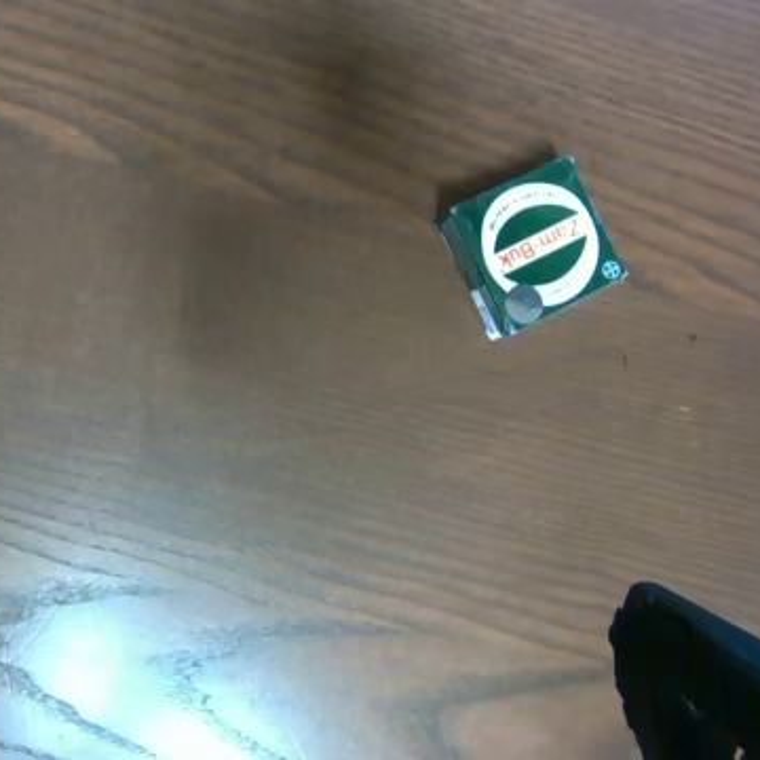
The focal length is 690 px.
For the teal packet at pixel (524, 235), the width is 6.5 centimeters.
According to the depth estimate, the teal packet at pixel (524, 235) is 30.6 centimeters from the camera.
